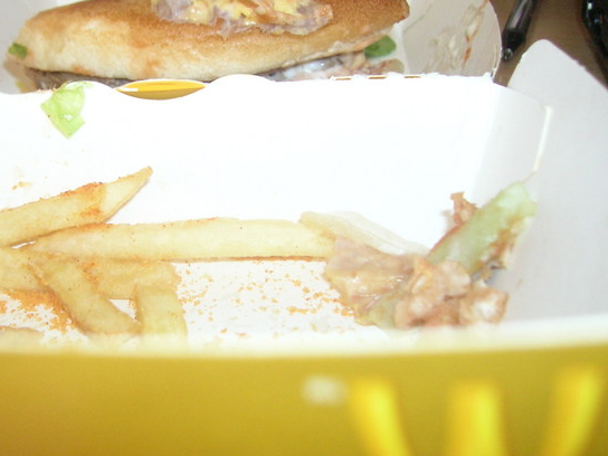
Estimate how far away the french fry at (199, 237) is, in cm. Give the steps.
Edges: (33, 243), (332, 243)
Actual size ≈ 5.9 cm
Apparent size = 332 - 33 = 299 px
Focal length ≈ 880 px
Depth = focal length * actual size / apparent size = 880 * 5.9 / 299 = 17.4 cm
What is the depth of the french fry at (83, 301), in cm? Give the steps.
Edges: (40, 256), (118, 336)
Actual size ≈ 1.8 cm
Apparent size = sqrt((118 - 40)^2 + (336 - 256)^2) = 112 px
Depth = focal length * actual size / apparent size = 880 * 1.8 / 112 = 14.1 cm
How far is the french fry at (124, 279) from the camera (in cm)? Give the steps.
Edges: (89, 277), (179, 277)
Actual size ≈ 1.6 cm
Apparent size = 179 - 89 = 90 px
Depth = focal length * actual size / apparent size = 880 * 1.6 / 90 = 15.6 cm
